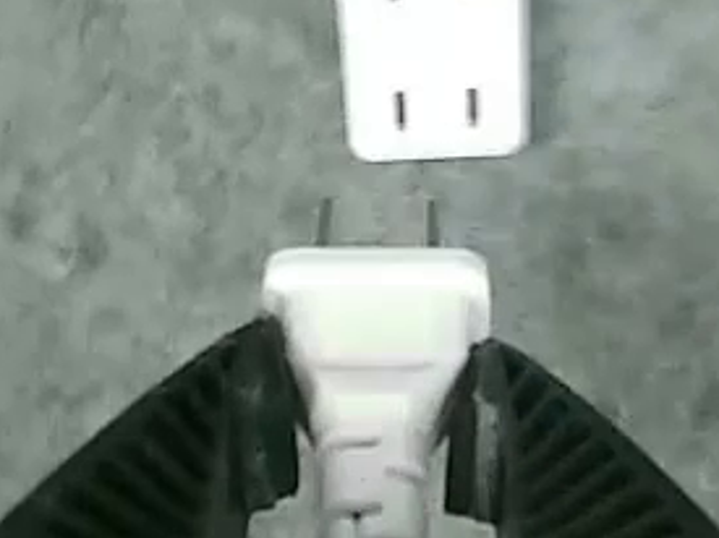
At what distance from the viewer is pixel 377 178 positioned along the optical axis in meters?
0.226

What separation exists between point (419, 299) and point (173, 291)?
0.114 meters

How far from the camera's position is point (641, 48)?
0.690 feet

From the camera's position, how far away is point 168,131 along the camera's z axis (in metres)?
0.218

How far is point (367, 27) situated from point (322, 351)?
0.313 ft

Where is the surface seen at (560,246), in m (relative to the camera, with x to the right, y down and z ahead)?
(0.038, -0.004, 0.224)

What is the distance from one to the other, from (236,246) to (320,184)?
2.1 cm

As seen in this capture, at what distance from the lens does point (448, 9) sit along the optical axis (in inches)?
8.15

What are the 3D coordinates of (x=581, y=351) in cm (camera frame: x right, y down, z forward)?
(4.4, 1.6, 23.5)

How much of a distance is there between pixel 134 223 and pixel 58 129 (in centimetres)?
2.3

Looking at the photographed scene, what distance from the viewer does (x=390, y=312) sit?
0.419ft

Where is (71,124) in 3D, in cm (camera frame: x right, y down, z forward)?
(-5.2, -2.6, 21.5)

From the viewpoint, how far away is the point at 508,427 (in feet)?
0.380

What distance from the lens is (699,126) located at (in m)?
0.216

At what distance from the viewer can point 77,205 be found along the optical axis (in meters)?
0.223

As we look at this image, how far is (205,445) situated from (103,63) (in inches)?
4.50

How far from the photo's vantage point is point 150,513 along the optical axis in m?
0.104
